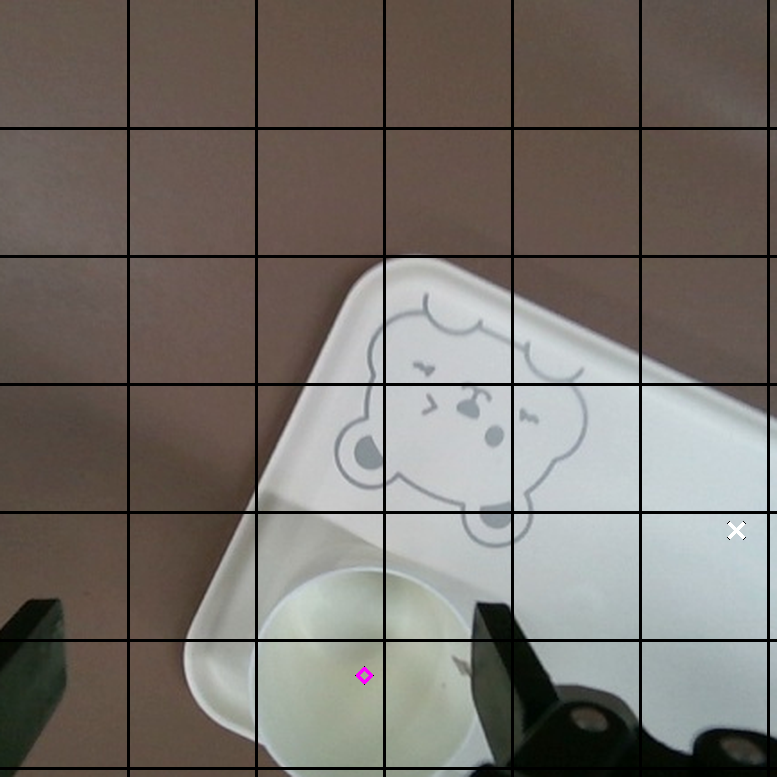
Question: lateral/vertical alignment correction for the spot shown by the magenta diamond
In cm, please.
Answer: Right 3.3 centimeters and down 8.0 centimeters

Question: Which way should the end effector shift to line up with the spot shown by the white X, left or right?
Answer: Right

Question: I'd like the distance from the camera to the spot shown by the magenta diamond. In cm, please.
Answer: About 30.3 centimeters

